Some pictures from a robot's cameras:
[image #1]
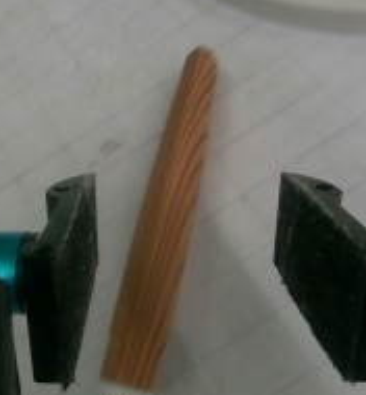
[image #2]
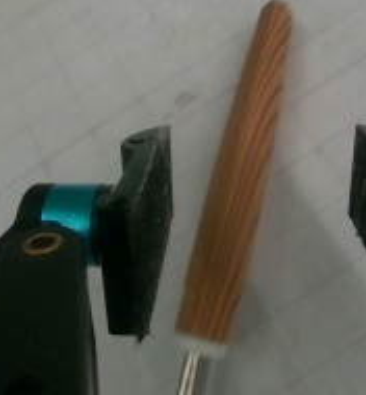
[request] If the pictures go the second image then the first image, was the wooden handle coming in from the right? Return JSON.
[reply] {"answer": "yes"}
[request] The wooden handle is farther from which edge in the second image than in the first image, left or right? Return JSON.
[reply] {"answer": "left"}
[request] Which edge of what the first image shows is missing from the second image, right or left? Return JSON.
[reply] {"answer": "right"}
